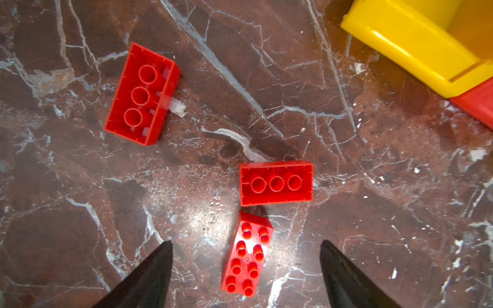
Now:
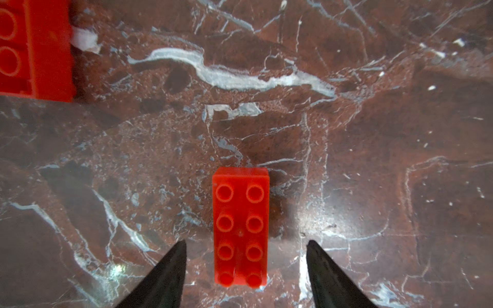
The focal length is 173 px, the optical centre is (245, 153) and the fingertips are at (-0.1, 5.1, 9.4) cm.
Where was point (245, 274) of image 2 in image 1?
[244, 287]
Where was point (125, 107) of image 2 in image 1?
[188, 156]
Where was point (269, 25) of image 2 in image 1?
[292, 138]
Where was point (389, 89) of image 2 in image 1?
[345, 192]
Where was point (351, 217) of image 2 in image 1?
[310, 260]
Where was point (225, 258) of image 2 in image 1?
[235, 274]
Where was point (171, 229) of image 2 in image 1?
[193, 245]
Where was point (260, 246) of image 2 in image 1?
[258, 270]
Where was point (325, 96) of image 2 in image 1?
[312, 186]
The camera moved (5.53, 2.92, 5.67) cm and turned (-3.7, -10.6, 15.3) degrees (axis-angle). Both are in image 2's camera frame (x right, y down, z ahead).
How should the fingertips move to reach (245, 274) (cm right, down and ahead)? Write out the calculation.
Same point in image 1: (244, 287)
Lens distortion: small
With the camera's turn undone = (244, 287) rotated by (3.7, 10.6, -15.3) degrees = (309, 266)
Parallax in x = 309 - 245 = 64 px
Pixels from centre = 309 - 245 = 64 px
Depth = (focal length * move right - pixels from centre * move ahead) / parallax = (173 * 5.53 - 64 * 5.67) / 64 = (956.69 - 362.88) / 64 = 593.81 / 64 = 9.3 cm
Right of the camera: about 0.0 cm
Down from the camera: about 6.1 cm
Offset = (right, down, depth) - fingertips = (0.0, 6.1, 9.3) - (-0.1, 5.1, 9.4) = (0.1, 1.0, -0.1) cm
If I closed now, would that point be between the fingertips? yes
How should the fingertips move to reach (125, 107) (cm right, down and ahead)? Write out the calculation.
Same point in image 1: (188, 156)
Lens distortion: small
With the camera's turn undone = (188, 156) rotated by (3.7, 10.6, -15.3) degrees = (223, 155)
Parallax in x = 223 - 125 = 98 px
Pixels from centre = 223 - 245 = -22 px
Depth = (focal length * move right - pixels from centre * move ahead) / parallax = (173 * 5.53 - (-22) * 5.67) / 98 = (956.69 - (-124.74)) / 98 = 1081.43 / 98 = 11.0 cm
Right of the camera: about -7.6 cm
Down from the camera: about -2.7 cm
Offset = (right, down, depth) - fingertips = (-7.6, -2.7, 11.0) - (-0.1, 5.1, 9.4) = (-7.5, -7.8, 1.6) cm
If I closed now, would that point be between the fingertips? no
